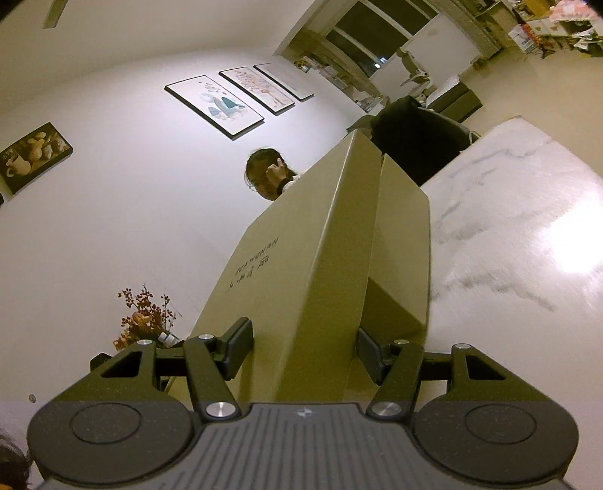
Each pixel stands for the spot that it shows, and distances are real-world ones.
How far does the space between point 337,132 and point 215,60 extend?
58.26 inches

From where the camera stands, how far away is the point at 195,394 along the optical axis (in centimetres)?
6.3

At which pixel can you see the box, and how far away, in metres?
(399, 264), 0.310 metres

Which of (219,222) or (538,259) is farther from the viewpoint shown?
(219,222)

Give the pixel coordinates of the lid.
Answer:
(301, 286)

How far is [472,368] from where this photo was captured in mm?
75

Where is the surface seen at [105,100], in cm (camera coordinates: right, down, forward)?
(-125.9, -101.5, 120.7)

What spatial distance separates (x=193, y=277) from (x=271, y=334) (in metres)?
1.12

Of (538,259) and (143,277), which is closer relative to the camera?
(538,259)

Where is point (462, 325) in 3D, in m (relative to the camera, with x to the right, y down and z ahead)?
(0.157, 0.064, 0.246)

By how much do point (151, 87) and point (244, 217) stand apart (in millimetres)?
1255

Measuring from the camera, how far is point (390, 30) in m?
3.17

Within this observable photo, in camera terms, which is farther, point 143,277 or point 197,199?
point 197,199

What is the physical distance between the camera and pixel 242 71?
7.342ft

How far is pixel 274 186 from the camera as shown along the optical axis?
1.24m

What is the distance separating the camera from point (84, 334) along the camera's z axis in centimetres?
76.5

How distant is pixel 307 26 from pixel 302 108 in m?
2.40

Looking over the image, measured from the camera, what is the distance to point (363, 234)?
144 millimetres

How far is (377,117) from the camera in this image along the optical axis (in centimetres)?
94.7
